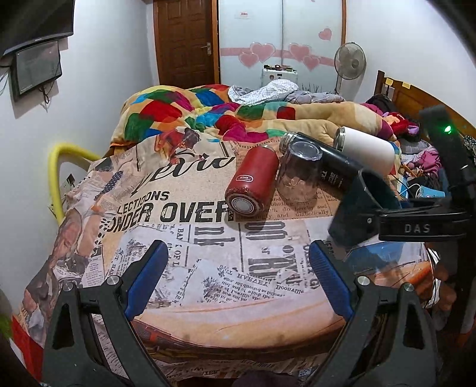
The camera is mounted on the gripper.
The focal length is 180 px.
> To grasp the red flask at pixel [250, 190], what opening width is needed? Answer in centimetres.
6.1 cm.
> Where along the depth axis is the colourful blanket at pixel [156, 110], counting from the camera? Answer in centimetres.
62.6 cm.
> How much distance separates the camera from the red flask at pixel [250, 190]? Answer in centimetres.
23.3 cm.
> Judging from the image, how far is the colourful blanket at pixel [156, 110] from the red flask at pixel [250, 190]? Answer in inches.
24.0 in.
